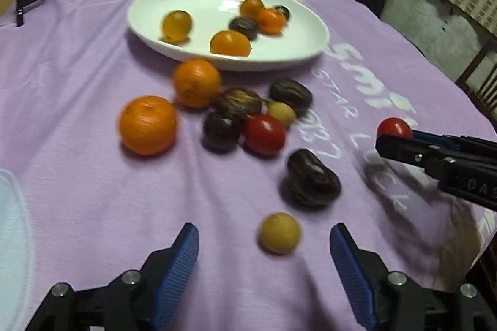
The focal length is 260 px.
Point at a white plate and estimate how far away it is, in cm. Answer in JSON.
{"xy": [212, 1], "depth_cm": 34.6}
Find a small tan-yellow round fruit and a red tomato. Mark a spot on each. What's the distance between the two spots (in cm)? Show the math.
Small tan-yellow round fruit: at (280, 232), depth ≈ 14.2 cm
Red tomato: at (264, 133), depth ≈ 18.5 cm
Gap across the image ≈ 6.0 cm
Depth gap = 18.5 - 14.2 = 4.3 cm
Total distance = sqrt(gap across the image^2 + depth gap^2) = sqrt(6.0^2 + 4.3^2) = 7.4 cm
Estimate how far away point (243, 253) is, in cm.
14.8
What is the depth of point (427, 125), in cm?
28.0
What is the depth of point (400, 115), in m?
0.278
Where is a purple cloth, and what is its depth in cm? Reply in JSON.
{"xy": [43, 207], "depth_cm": 12.6}
